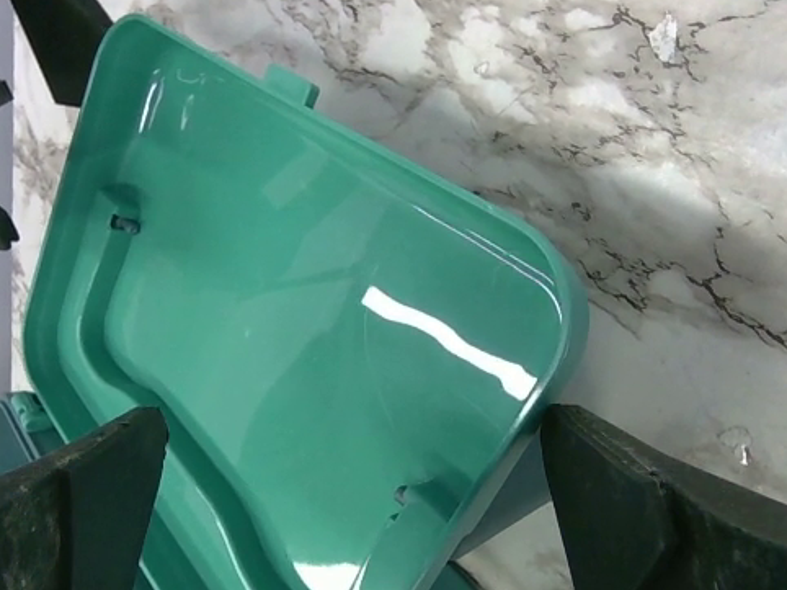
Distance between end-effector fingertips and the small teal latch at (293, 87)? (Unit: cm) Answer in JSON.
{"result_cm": 9.6}
